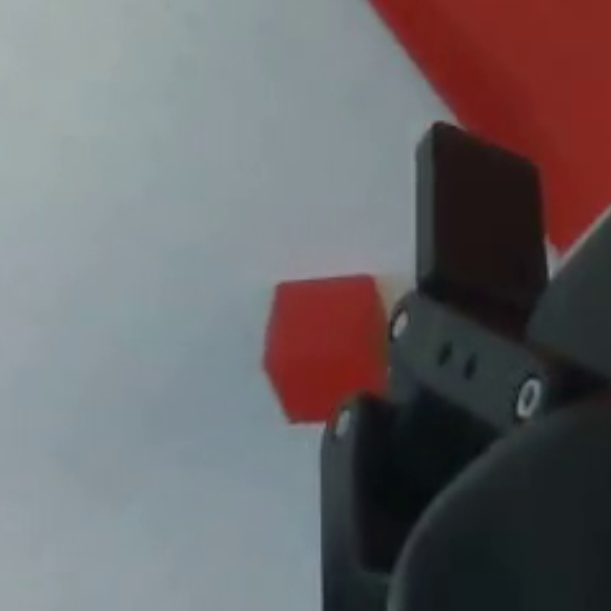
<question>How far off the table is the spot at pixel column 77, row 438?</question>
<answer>It's 0.000 m up.</answer>
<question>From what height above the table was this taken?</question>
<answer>The camera is at 0.309 m.</answer>
